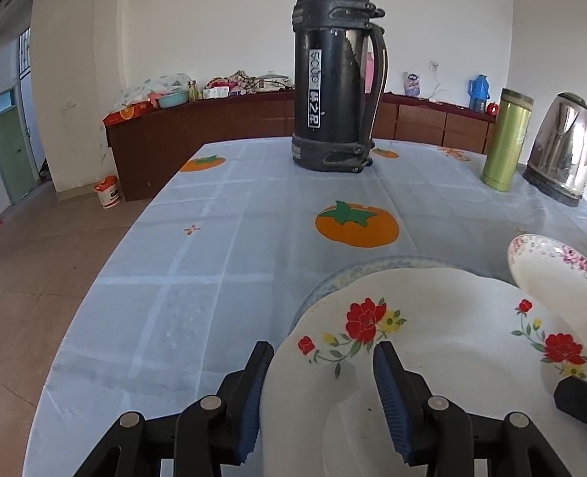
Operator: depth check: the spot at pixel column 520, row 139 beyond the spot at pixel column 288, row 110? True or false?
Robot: false
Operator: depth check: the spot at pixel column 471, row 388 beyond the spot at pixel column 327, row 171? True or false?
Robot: false
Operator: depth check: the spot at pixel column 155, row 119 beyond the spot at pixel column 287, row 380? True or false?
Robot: true
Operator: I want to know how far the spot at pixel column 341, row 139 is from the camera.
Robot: approximately 15.6 in
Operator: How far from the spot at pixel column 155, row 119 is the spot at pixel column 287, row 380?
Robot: approximately 94.1 in
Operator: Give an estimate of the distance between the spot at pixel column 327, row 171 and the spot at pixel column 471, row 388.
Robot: approximately 14.3 in
